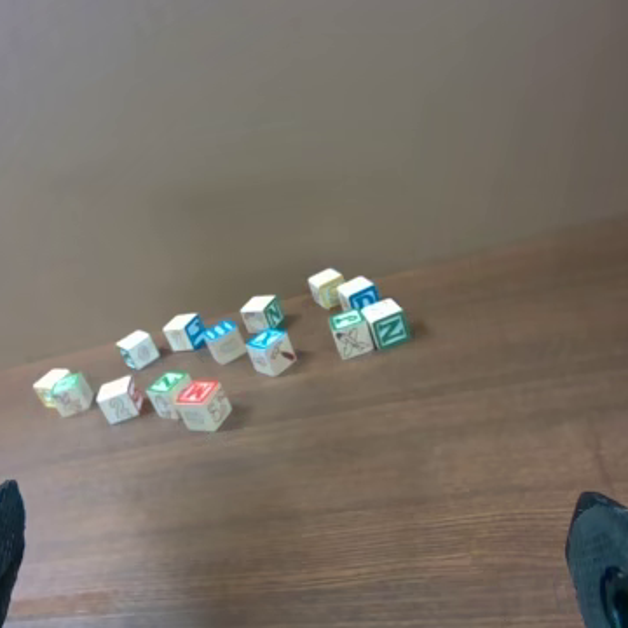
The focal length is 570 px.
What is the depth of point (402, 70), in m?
0.531
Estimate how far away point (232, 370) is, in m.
0.545
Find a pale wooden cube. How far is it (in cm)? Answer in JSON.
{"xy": [203, 402], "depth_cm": 45.4}
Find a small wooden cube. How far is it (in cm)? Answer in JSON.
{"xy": [349, 330], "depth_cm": 48.5}
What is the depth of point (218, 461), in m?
0.426
